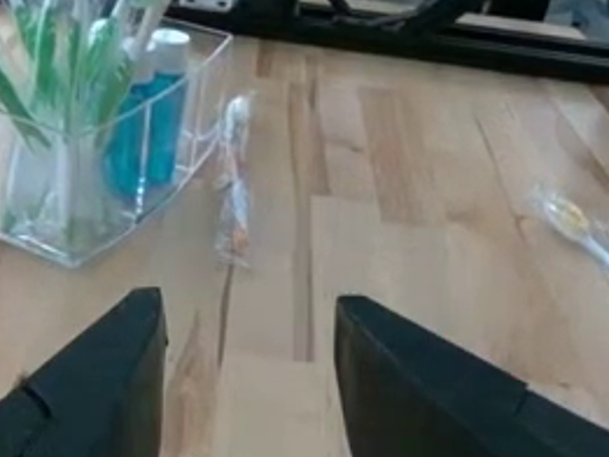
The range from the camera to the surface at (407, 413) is 8 cm.
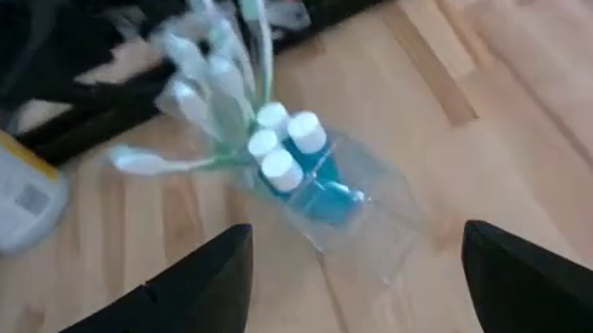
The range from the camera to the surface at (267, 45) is 34 cm.
